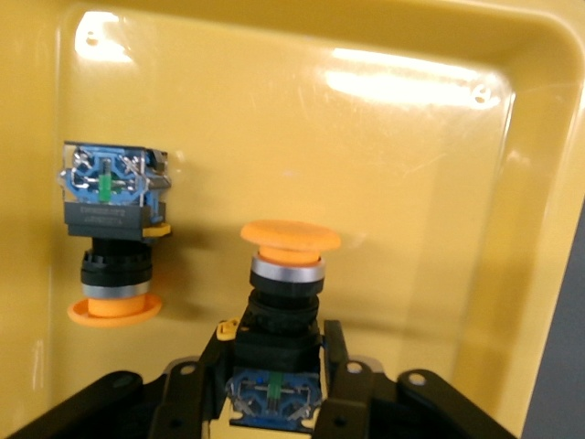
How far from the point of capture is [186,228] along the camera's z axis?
0.585 ft

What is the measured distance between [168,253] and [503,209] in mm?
168

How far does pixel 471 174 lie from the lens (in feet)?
0.569

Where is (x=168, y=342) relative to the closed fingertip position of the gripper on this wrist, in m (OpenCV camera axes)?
(-0.057, 0.005, 0.024)

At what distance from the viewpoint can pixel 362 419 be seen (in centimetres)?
8.7

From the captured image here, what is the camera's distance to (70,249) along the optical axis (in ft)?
0.585

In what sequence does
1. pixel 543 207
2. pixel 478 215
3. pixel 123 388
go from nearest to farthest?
pixel 123 388 → pixel 543 207 → pixel 478 215

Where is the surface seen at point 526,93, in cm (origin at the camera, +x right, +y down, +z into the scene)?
(10.6, -5.9, 16.1)

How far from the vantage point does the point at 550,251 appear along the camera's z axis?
0.502 ft

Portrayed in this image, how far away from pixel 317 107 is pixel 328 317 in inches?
4.19

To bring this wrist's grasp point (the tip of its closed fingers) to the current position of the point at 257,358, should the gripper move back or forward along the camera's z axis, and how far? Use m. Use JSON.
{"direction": "back", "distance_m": 0.037}

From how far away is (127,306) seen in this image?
0.156m

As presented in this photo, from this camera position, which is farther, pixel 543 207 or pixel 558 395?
pixel 558 395

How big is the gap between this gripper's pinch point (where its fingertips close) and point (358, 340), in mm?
51

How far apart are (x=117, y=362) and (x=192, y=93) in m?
0.147

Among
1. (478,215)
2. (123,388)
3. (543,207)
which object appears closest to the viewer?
(123,388)

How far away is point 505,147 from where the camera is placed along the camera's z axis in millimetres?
170

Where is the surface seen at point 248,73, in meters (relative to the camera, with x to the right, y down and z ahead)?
(-0.022, -0.069, 0.166)

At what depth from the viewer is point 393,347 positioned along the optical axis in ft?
0.616

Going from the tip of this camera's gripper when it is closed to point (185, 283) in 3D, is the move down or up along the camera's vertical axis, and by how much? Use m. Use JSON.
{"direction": "up", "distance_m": 0.027}

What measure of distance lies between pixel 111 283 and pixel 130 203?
0.036 meters

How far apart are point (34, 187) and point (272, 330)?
0.132 meters

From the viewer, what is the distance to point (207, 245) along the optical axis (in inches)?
7.08

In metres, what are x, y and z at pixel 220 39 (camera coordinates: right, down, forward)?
(-0.035, -0.084, 0.164)

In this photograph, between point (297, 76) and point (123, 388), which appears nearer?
point (123, 388)

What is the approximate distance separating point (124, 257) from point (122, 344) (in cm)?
6.4
